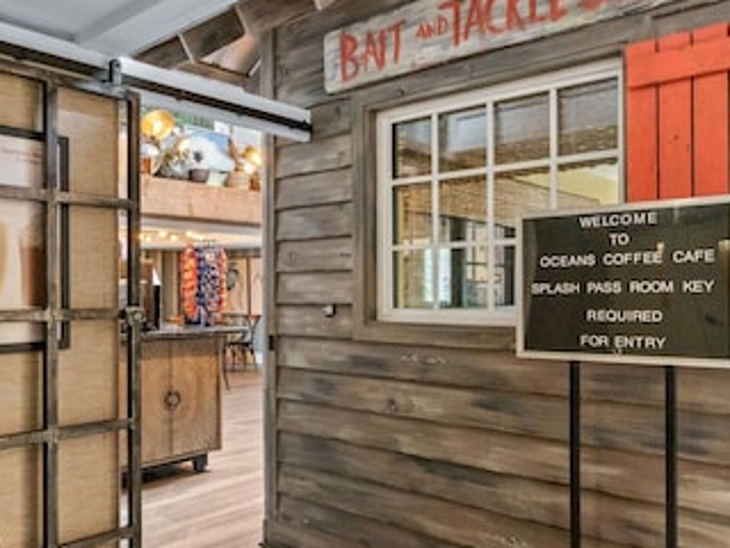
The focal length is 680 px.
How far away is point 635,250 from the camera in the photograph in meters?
2.10

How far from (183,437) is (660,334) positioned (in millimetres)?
3798

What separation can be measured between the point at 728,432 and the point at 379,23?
2.15 m

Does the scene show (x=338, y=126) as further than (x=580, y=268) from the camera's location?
Yes

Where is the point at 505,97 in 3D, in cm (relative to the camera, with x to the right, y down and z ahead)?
(57, -73, 285)

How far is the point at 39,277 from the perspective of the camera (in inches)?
90.3

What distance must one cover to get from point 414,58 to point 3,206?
1.77m

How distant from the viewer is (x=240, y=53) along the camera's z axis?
4.39m

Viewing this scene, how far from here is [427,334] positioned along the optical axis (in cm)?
295

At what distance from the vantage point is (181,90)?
270 cm

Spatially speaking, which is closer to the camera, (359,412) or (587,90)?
(587,90)

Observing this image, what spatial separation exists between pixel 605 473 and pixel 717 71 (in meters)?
1.39

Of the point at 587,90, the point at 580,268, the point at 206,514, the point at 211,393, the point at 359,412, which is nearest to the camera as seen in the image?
the point at 580,268

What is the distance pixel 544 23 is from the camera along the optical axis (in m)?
2.62

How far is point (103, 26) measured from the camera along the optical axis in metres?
2.76

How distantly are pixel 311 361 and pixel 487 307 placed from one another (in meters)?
0.97

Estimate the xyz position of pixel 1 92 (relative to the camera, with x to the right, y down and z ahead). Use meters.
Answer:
(-1.23, -0.61, 2.22)

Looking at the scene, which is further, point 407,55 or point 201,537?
point 201,537

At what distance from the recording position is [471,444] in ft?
9.25

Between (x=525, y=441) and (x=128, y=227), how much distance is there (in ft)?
5.72

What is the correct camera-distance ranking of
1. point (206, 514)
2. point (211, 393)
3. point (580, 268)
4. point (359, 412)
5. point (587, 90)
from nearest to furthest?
point (580, 268), point (587, 90), point (359, 412), point (206, 514), point (211, 393)

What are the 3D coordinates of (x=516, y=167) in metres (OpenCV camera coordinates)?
(0.61, -0.43, 2.85)

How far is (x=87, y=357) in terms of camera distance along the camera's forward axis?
2.47 m
